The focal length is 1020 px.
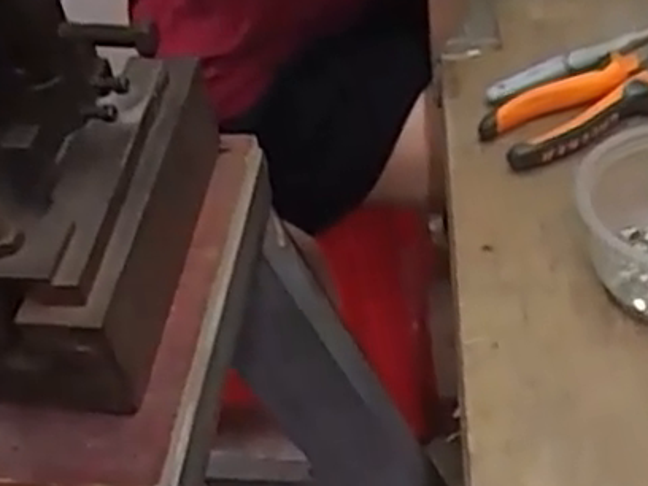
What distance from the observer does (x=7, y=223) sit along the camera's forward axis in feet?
1.766

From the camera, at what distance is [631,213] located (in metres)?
0.569

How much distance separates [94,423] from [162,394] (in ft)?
0.134

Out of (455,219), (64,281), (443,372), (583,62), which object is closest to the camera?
(64,281)

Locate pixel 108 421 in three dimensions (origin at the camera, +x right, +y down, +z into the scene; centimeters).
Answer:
(-12.1, 10.1, 58.0)

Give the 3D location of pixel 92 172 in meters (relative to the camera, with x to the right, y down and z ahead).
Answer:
(-0.130, -0.040, 0.588)

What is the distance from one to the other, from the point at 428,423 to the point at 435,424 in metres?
0.011

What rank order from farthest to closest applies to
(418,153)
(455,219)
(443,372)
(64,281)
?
1. (443,372)
2. (418,153)
3. (455,219)
4. (64,281)

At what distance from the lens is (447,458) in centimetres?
123.7

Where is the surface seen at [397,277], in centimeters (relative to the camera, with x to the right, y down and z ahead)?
(11.6, 5.4, 160.6)

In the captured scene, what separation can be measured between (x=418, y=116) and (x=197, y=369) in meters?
0.379

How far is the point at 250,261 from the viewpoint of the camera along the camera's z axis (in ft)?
2.413

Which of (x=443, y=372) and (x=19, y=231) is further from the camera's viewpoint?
(x=443, y=372)

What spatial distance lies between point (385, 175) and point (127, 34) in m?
0.468

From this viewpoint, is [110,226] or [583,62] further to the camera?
[583,62]

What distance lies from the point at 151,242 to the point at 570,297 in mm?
260

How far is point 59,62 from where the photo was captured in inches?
21.93

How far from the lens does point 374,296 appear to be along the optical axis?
1571 mm

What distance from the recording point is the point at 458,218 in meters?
0.603

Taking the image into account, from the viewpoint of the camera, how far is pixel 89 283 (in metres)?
0.536

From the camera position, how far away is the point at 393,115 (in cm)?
95.2

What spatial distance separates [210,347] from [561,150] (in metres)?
0.247

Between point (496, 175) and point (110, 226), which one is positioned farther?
point (496, 175)
